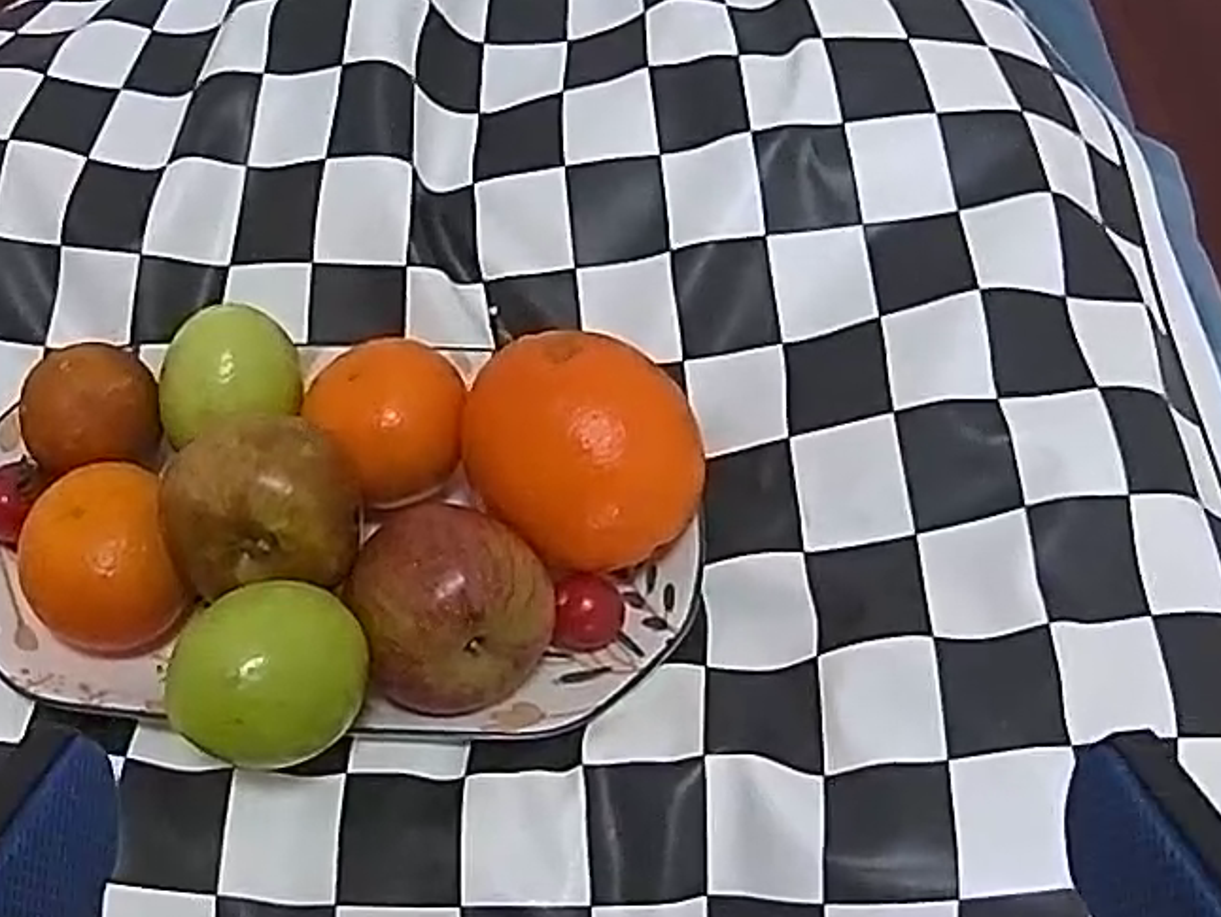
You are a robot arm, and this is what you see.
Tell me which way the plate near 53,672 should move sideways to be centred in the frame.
Right.

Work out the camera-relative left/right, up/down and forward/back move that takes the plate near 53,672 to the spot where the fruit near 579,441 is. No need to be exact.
Right 18 cm; up 8 cm; forward 0 cm.

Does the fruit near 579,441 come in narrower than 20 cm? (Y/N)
Y.

